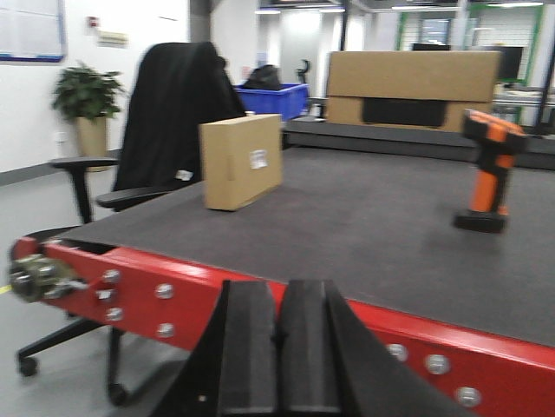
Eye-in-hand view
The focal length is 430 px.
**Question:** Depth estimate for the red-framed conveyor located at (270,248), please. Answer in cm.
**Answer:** 60.5 cm

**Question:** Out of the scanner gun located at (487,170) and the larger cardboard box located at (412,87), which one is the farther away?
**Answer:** The larger cardboard box

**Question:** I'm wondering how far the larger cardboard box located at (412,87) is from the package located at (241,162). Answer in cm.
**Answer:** 77.7 cm

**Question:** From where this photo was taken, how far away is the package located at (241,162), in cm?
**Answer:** 78.0 cm

